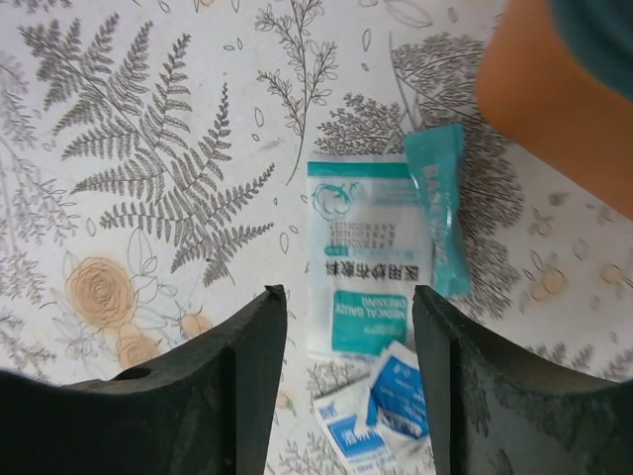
I need to know which of pixel [569, 346] and pixel [131, 323] is farther from the camera.
[A] pixel [131, 323]
[B] pixel [569, 346]
-> A
need distance pixel [615, 82] to pixel [277, 332]
[A] 21.0 cm
[B] 10.4 cm
-> B
Compare pixel [277, 332] with pixel [615, 82]: which one is closer to the camera?
[A] pixel [277, 332]
[B] pixel [615, 82]
-> B
Depth reading at pixel [531, 151]?
[A] 17.2 cm
[B] 32.3 cm
[C] 60.6 cm
-> A
What depth does the camera see pixel [143, 180] at?
[A] 40.9 cm
[B] 22.2 cm
[C] 75.1 cm
-> B
the depth at pixel [279, 106]?
[A] 43.8 cm
[B] 20.0 cm
-> B
Distance between pixel [131, 323] and pixel [279, 106] please
[A] 30.4 cm
[B] 65.7 cm
[C] 14.1 cm
-> C
